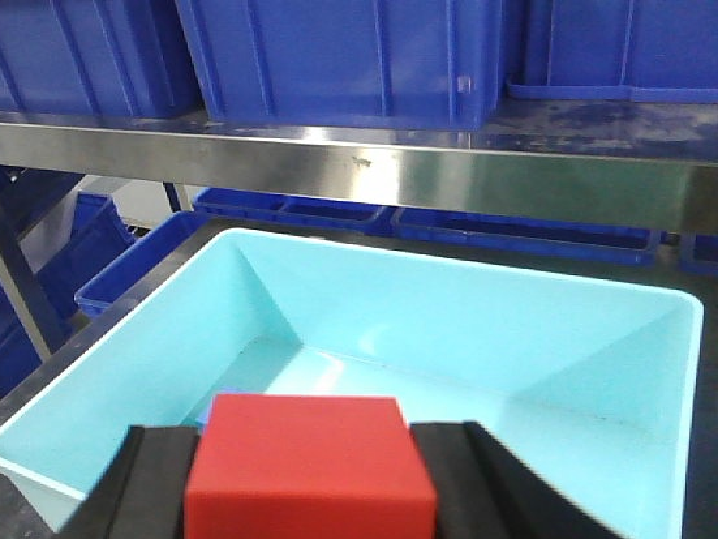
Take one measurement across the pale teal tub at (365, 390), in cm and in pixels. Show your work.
Actual size: about 32.7 cm
Edges: (63, 374), (691, 409)
Apparent size = sqrt((691 - 63)^2 + (409 - 374)^2) = 629 px
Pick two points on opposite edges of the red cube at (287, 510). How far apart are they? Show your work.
Actual size: about 3.3 cm
Edges: (185, 510), (435, 510)
Apparent size = 435 - 185 = 250 px
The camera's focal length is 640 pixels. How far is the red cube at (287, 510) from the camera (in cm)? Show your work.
Depth = focal length * actual size / apparent size = 640 * 3.3 / 250 = 8.4 cm
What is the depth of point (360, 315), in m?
0.47
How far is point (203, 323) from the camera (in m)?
0.47
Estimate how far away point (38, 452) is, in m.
0.37
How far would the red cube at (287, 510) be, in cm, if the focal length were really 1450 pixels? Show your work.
Depth = focal length * actual size / apparent size = 1450 * 3.3 / 250 = 19.1 cm
